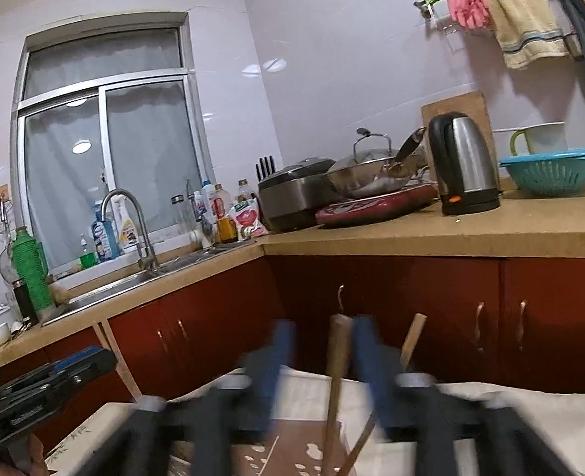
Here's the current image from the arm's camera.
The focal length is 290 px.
Compared with the spot at pixel [186, 369], is the spot at pixel [444, 425] farther from the camera? Format: JSON
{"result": false}
What is the depth value of the spot at pixel [302, 199], in cm? Format: JSON
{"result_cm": 97.7}
Checking: how far is the spot at pixel [514, 281] from my camera right now, in cm? Format: JSON
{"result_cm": 33.7}
